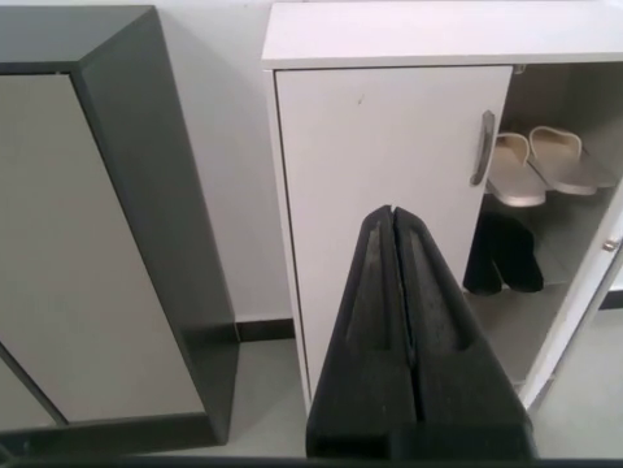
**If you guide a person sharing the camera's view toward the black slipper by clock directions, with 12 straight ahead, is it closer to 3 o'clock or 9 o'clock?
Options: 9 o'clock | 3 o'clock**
3 o'clock

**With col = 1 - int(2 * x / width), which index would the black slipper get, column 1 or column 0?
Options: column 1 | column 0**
column 0

